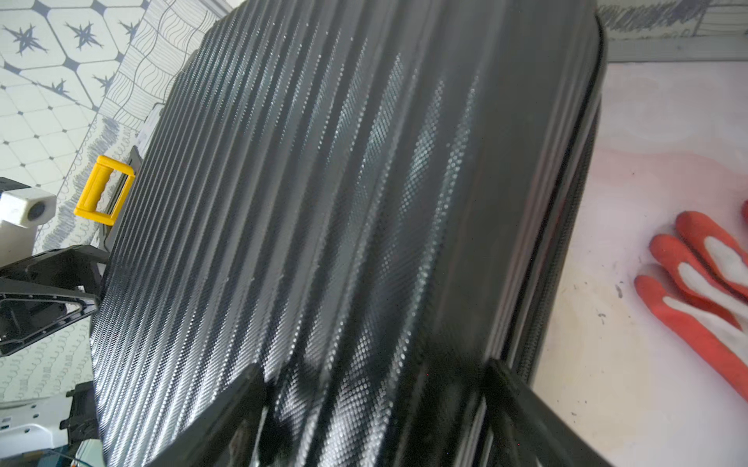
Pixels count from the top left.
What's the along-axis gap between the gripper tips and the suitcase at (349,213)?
2.4cm
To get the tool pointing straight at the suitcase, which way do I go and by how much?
left by 0.8cm, up by 5.1cm
